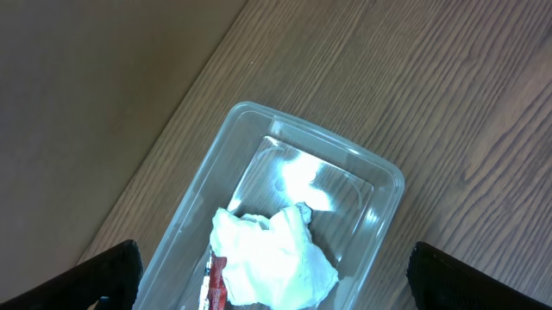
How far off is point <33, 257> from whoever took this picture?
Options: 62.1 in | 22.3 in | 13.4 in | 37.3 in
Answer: 13.4 in
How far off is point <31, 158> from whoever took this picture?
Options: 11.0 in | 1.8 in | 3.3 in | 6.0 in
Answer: 11.0 in
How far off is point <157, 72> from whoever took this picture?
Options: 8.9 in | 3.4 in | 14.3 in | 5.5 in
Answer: 14.3 in
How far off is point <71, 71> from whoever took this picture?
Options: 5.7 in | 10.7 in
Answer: 10.7 in
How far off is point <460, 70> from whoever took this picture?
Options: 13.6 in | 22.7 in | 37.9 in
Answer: 13.6 in
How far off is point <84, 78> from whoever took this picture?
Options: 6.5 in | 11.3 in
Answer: 11.3 in
